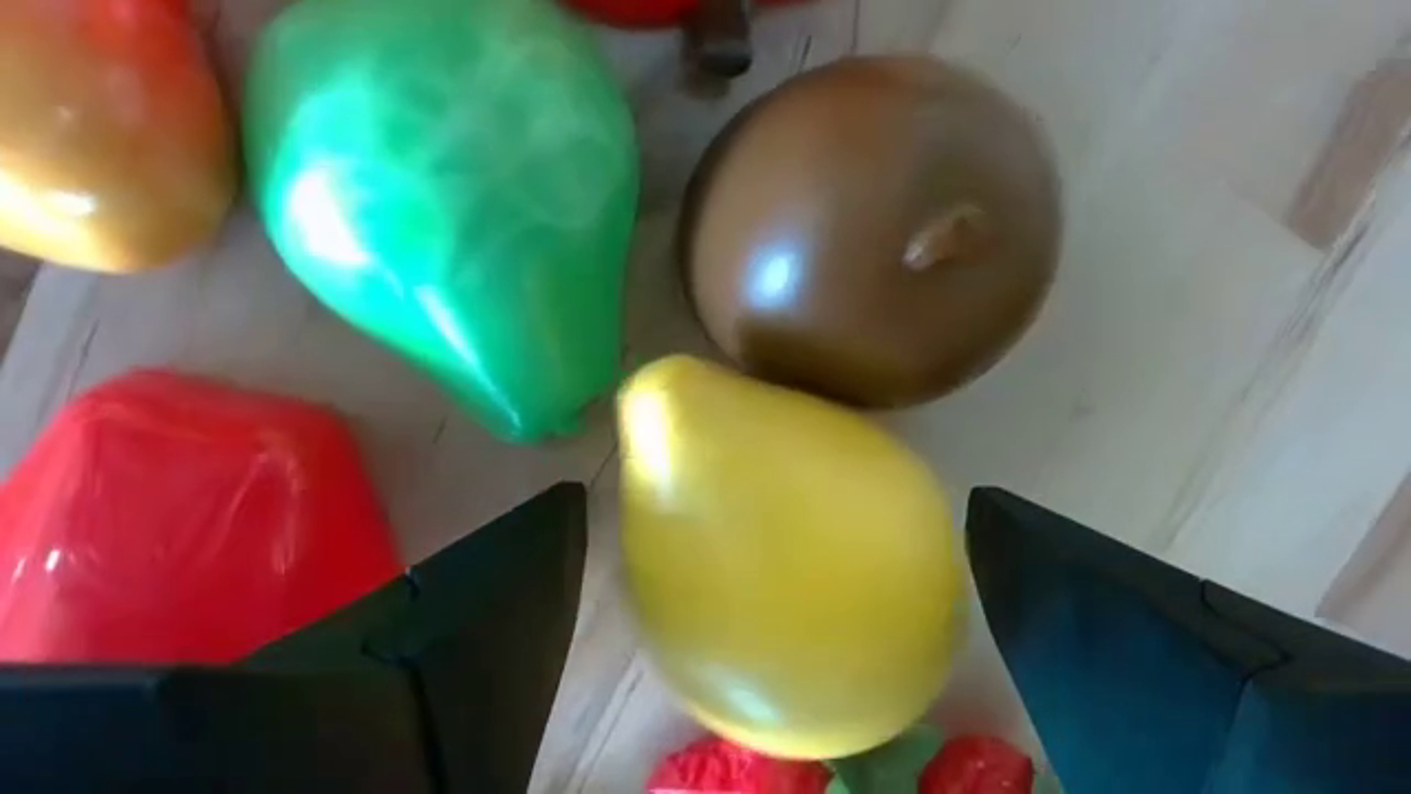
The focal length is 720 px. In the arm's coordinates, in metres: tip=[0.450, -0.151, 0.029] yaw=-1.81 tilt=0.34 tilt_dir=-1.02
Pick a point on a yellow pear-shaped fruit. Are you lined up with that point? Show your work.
Yellow pear-shaped fruit: at (783, 552)
Going straight down, the gripper lands at: (776, 528)
Error right in the picture ≈ -0.009 m
Error up in the picture ≈ 0.006 m (measured parallel to the ground, though from here the point appears below the landing spot)
Picture right, in the arm's axes = (cos(yaw), sin(yaw)) = (cos(-1.81), sin(-1.81)) = (-0.237, -0.972)
Picture up, in the arm's axes = (-sin(yaw), cos(yaw)) = (0.972, -0.237)
Move = error right × picture right + error up × picture up = -0.009 × (-0.237, -0.972) + 0.006 × (0.972, -0.237) = (0.008, 0.007) m
Target = tip + move = (0.450, -0.151) + (0.008, 0.007) = (0.458, -0.144) m
Distance to move = √(0.008² + 0.007²) = 0.011 m
Lined up (within 0.02 m)? 0.011 < 0.02, so yes
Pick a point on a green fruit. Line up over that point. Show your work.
Green fruit: at (453, 199)
Going straight down, the gripper lands at: (776, 528)
Error right in the picture ≈ -0.043 m
Error up in the picture ≈ 0.045 m
Picture right, in the arm's axes = (cos(yaw), sin(yaw)) = (cos(-1.81), sin(-1.81)) = (-0.237, -0.972)
Picture up, in the arm's axes = (-sin(yaw), cos(yaw)) = (0.972, -0.237)
Move = error right × picture right + error up × picture up = -0.043 × (-0.237, -0.972) + 0.045 × (0.972, -0.237) = (0.054, 0.031) m
Target = tip + move = (0.450, -0.151) + (0.054, 0.031) = (0.504, -0.120) m
Distance to move = √(0.054² + 0.031²) = 0.062 m
Lined up already (within 0.02 m)? 0.062 ≥ 0.02, so no
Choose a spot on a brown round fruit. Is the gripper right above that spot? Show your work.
Brown round fruit: at (874, 221)
Going straight down, the gripper lands at: (776, 528)
Error right in the picture ≈ 0.000 m
Error up in the picture ≈ 0.042 m
Picture right, in the arm's axes = (cos(yaw), sin(yaw)) = (cos(-1.81), sin(-1.81)) = (-0.237, -0.972)
Picture up, in the arm's axes = (-sin(yaw), cos(yaw)) = (0.972, -0.237)
Move = error right × picture right + error up × picture up = 0.000 × (-0.237, -0.972) + 0.042 × (0.972, -0.237) = (0.041, -0.010) m
Target = tip + move = (0.450, -0.151) + (0.041, -0.010) = (0.491, -0.161) m
Distance to move = √(0.041² + (-0.010)²) = 0.042 m
Lined up (within 0.02 m)? 0.042 ≥ 0.02, so no
